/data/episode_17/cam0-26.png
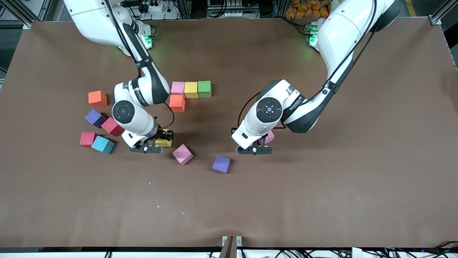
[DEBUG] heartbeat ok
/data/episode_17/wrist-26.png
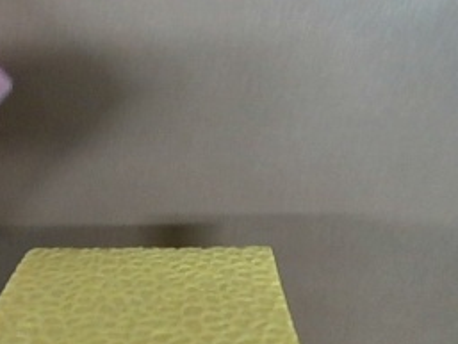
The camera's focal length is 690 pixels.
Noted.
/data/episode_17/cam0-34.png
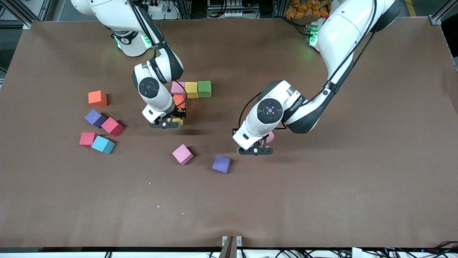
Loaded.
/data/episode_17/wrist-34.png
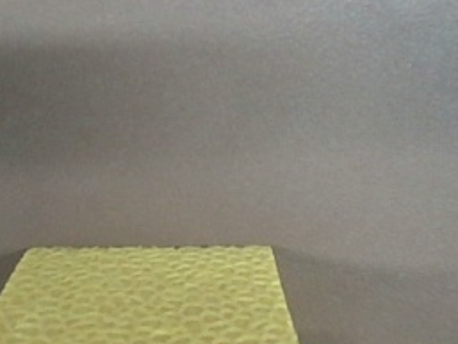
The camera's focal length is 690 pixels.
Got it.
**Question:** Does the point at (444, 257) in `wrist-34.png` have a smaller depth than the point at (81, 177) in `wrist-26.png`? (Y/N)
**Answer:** Y

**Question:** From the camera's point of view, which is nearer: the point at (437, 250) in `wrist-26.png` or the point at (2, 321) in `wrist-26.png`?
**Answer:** point at (2, 321) in `wrist-26.png`

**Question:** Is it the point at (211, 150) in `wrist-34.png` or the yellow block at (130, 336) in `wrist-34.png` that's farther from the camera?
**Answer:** point at (211, 150) in `wrist-34.png`

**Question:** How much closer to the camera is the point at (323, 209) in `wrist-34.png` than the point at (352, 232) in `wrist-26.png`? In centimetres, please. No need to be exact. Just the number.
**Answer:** 4

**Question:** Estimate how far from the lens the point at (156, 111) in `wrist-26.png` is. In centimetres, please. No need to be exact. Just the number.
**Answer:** 20

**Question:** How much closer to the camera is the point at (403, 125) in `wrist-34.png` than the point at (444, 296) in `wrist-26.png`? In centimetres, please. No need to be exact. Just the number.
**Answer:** 5

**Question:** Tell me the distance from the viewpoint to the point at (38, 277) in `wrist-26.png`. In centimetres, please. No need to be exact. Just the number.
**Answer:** 15

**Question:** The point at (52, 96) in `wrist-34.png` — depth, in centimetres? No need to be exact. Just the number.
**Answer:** 16

